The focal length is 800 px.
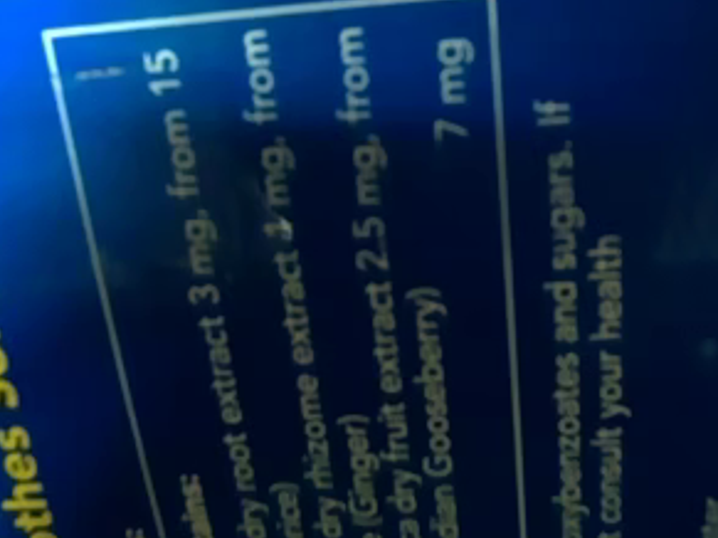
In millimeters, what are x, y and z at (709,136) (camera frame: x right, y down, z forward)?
(19, -7, 42)

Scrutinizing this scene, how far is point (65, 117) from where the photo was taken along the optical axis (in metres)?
0.044

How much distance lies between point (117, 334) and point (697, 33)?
0.123ft

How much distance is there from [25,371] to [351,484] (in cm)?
2.2

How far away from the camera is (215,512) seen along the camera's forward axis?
0.056 m

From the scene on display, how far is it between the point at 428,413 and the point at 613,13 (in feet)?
0.086

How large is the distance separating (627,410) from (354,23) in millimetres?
29

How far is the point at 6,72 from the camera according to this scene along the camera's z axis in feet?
0.144

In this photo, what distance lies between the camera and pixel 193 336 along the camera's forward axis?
0.163 ft

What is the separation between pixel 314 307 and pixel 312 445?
1.0 centimetres

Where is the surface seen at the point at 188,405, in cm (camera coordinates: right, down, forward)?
(-1.1, 0.9, 5.2)

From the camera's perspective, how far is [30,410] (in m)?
0.053

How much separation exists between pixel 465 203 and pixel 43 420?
31 millimetres

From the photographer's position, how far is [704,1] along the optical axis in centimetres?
3.9

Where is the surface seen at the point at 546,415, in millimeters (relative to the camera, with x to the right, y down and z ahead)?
(12, 9, 50)

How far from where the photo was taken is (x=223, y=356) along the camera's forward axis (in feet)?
0.165

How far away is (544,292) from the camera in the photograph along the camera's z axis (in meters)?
0.047

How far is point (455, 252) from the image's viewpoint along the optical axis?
0.151 ft
